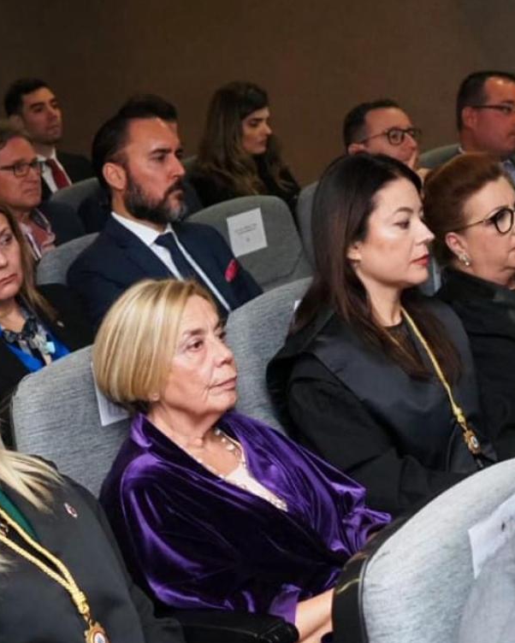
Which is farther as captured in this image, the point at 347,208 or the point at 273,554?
the point at 347,208

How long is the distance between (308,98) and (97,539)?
261 inches

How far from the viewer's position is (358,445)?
3.02 m

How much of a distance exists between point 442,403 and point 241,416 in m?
0.51

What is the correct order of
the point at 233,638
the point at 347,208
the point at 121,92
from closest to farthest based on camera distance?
the point at 233,638, the point at 347,208, the point at 121,92

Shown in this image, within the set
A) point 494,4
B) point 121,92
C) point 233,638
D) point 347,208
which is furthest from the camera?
point 121,92

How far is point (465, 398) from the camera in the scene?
130 inches

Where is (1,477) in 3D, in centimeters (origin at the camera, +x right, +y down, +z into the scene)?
(-39, 24, 234)

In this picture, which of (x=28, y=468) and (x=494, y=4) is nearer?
(x=28, y=468)

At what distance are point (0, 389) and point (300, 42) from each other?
554 centimetres

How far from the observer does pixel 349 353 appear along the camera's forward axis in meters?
3.11

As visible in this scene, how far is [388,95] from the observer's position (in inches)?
332

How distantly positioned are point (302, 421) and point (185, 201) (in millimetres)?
2014

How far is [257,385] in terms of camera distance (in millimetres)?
3097

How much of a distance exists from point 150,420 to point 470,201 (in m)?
1.24

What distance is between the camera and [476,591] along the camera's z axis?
1.48 metres

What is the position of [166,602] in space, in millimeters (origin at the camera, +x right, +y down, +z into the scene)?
(-154, 473, 2570)

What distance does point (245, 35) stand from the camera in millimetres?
8970

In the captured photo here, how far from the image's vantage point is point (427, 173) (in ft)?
15.8

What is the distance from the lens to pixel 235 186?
6311 millimetres

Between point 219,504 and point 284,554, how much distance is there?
0.15 m

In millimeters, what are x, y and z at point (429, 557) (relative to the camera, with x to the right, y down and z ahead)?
(171, 235, 1511)

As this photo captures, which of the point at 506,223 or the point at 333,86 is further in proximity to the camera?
the point at 333,86
